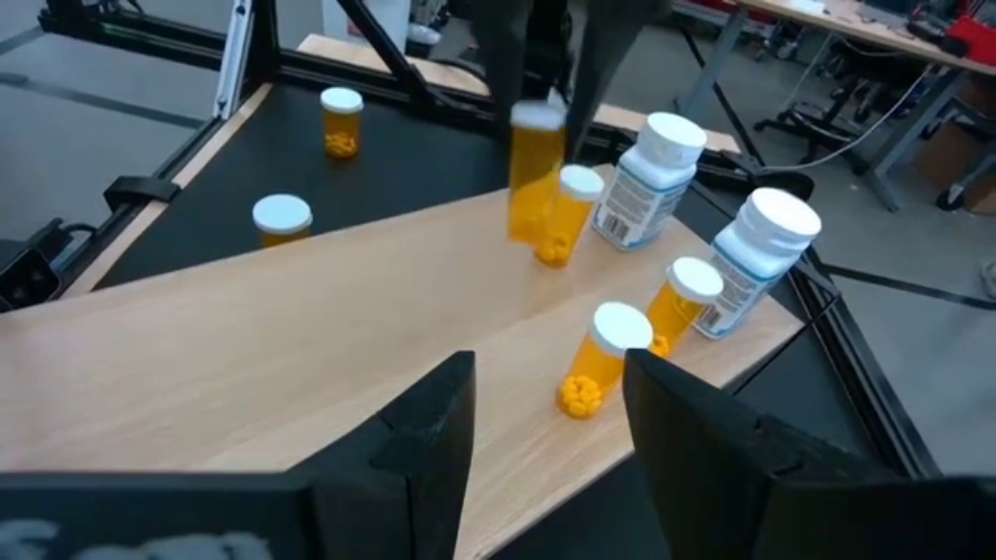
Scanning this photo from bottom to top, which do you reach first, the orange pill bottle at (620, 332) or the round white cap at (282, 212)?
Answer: The orange pill bottle.
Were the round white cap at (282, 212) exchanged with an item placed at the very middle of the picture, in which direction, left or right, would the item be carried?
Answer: Left.
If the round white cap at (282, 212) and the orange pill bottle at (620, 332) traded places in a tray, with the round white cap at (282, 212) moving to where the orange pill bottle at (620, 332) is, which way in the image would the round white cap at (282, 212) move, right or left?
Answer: Right.
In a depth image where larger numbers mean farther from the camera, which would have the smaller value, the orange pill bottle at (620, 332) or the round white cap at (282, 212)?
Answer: The orange pill bottle.
